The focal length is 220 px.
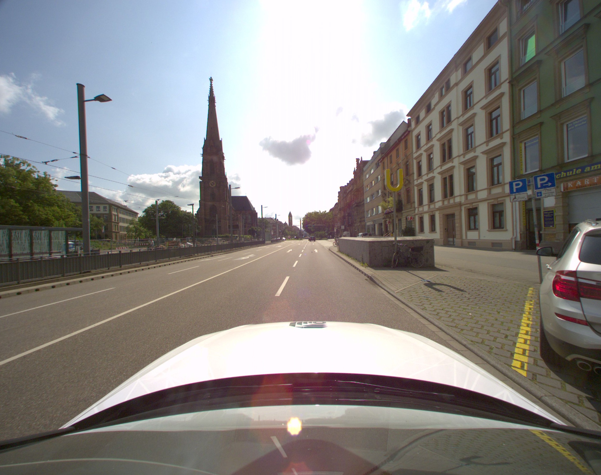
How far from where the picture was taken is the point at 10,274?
7892 millimetres

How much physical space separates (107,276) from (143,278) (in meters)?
2.67

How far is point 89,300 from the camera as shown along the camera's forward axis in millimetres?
6111

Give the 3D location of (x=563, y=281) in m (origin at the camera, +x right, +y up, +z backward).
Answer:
(2.40, -0.42, -2.09)

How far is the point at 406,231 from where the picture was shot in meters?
29.6

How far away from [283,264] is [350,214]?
63.6 metres

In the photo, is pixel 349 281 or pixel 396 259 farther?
pixel 396 259

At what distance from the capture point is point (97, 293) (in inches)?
280

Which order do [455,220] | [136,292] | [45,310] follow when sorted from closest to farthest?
[45,310]
[136,292]
[455,220]

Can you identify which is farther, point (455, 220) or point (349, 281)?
point (455, 220)

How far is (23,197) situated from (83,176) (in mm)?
65082

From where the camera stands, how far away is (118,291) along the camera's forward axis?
7.29 metres

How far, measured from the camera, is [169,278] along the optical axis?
9455 mm

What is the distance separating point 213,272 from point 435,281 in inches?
350

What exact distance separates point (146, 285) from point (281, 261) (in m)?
7.52

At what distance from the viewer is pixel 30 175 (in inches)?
2034

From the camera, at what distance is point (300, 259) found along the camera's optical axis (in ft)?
51.7

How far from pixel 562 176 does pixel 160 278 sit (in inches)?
818

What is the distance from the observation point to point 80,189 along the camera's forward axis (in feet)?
34.9

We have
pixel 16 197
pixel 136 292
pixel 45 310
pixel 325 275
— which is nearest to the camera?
pixel 45 310

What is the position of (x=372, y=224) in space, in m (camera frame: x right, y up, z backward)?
(15.12, 2.51, -49.87)

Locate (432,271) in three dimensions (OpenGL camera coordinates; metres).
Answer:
(5.04, -1.39, -8.85)
